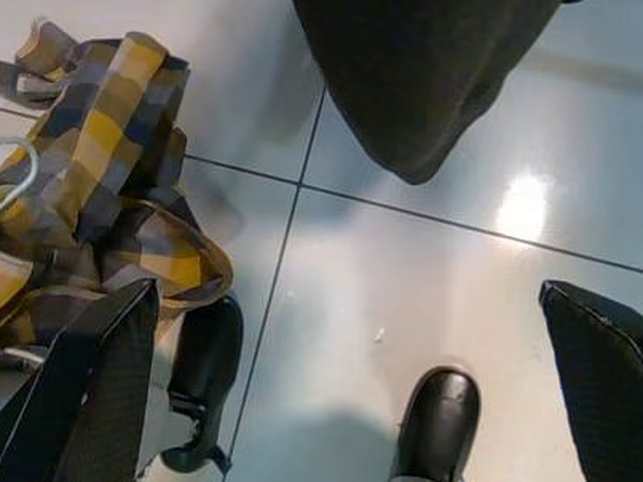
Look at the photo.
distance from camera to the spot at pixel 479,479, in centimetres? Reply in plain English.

The spot at pixel 479,479 lies at roughly 65.7 centimetres from the camera.

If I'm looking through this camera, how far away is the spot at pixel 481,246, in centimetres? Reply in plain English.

The camera sees the spot at pixel 481,246 at a depth of 65.7 centimetres.

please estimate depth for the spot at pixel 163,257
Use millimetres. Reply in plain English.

The spot at pixel 163,257 is at a depth of 621 millimetres.

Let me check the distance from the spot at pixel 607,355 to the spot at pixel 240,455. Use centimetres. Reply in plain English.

The segment joining the spot at pixel 607,355 and the spot at pixel 240,455 has a length of 64.7 centimetres.

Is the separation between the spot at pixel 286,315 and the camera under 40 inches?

Yes

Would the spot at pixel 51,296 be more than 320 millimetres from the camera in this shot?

Yes

